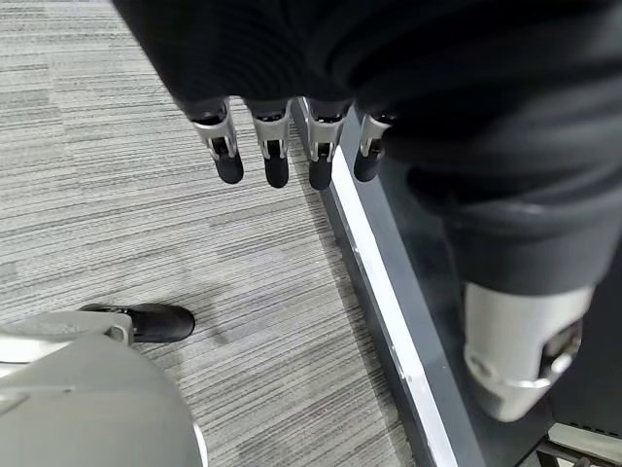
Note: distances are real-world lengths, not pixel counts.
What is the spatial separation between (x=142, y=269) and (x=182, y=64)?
55.7 centimetres

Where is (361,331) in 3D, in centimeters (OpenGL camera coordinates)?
(9.9, -18.4, -68.7)

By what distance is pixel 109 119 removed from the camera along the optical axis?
567mm

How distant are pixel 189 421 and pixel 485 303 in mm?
177

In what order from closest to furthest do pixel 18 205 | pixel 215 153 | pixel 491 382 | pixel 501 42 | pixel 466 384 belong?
pixel 501 42 → pixel 491 382 → pixel 215 153 → pixel 18 205 → pixel 466 384

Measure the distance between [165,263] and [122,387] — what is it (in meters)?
0.444

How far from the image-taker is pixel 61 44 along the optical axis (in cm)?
55.7

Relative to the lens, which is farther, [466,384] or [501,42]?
[466,384]

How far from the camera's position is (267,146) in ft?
0.535

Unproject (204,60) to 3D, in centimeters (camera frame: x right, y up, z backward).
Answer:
(-2.5, 4.1, -6.7)

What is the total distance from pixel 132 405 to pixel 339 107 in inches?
6.44

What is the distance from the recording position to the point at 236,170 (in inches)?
6.87

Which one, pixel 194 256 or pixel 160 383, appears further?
pixel 194 256

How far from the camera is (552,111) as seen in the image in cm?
3.9

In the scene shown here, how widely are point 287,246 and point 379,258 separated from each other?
0.676ft

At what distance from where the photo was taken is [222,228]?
608 millimetres

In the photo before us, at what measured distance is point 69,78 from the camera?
1.811ft

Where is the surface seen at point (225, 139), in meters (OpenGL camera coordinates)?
(-0.043, 0.052, -0.142)

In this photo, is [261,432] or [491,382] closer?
[491,382]

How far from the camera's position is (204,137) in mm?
136

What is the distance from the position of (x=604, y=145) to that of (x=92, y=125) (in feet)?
2.345

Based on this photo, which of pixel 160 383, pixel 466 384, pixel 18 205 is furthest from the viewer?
pixel 466 384

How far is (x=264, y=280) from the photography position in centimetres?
62.2
